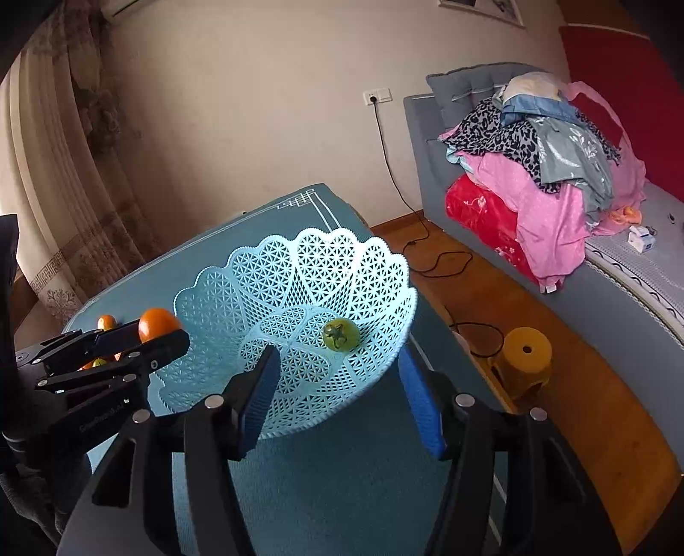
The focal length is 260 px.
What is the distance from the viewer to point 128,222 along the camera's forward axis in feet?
3.550

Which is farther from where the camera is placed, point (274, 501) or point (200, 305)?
point (200, 305)

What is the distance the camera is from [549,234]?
0.751 m

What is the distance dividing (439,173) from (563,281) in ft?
3.091

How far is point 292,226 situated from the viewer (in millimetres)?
415

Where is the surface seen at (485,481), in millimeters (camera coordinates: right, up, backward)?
(34, -46, -41)

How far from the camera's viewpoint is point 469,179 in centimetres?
121.8

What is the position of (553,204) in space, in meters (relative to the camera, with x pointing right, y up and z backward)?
(0.791, 0.290, -0.698)

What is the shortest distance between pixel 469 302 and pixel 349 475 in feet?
3.664

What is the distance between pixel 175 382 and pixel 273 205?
453mm

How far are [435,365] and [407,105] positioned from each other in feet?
5.344

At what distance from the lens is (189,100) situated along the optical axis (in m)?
0.985

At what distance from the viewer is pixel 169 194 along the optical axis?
1.219 m

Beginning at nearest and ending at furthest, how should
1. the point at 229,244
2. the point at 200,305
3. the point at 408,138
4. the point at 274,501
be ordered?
1. the point at 274,501
2. the point at 200,305
3. the point at 229,244
4. the point at 408,138

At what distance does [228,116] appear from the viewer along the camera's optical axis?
111.0 cm

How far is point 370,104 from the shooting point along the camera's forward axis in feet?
4.216

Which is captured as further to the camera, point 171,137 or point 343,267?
point 171,137
